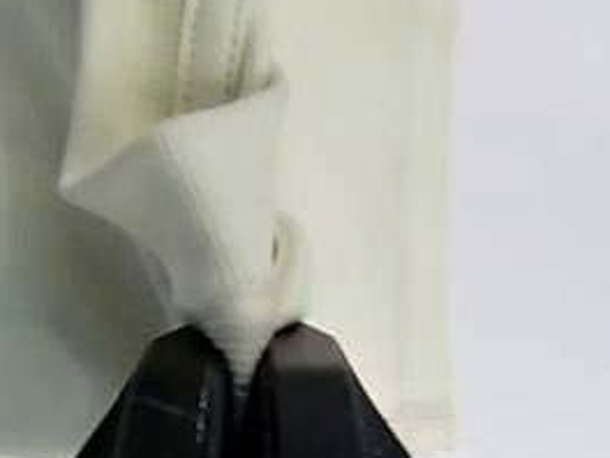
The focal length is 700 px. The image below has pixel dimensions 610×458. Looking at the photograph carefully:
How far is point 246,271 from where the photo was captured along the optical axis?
0.08 m

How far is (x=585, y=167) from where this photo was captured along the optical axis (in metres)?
0.30

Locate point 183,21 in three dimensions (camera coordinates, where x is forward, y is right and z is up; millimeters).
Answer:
(104, -18, 30)

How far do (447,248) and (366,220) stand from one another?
0.134 feet

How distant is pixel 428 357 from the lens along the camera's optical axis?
248 mm

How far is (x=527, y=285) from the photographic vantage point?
0.907ft

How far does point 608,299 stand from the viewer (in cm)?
29.6

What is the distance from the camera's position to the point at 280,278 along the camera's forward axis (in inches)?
3.24

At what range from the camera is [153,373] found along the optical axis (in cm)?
7.1

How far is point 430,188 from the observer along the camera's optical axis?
25.7 centimetres

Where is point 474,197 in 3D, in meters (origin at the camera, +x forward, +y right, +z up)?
(0.269, 0.063, 0.011)

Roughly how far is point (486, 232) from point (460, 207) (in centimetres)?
1.5

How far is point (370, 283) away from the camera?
234mm

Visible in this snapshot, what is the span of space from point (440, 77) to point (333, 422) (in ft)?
0.70

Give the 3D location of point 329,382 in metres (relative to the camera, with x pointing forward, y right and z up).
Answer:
(0.072, 0.002, -0.016)
